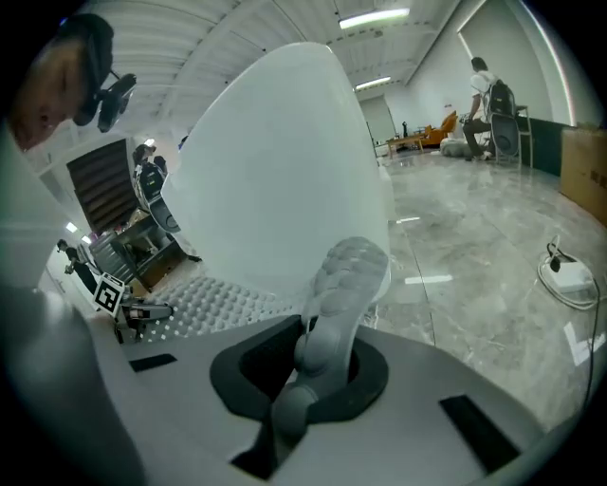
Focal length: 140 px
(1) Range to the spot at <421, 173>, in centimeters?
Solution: 120.9 cm
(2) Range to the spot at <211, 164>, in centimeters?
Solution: 27.4 cm
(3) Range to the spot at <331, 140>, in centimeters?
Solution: 18.2 cm
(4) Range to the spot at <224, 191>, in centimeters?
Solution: 30.2 cm
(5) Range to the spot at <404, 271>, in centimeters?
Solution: 39.2 cm
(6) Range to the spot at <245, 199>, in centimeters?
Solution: 29.2 cm
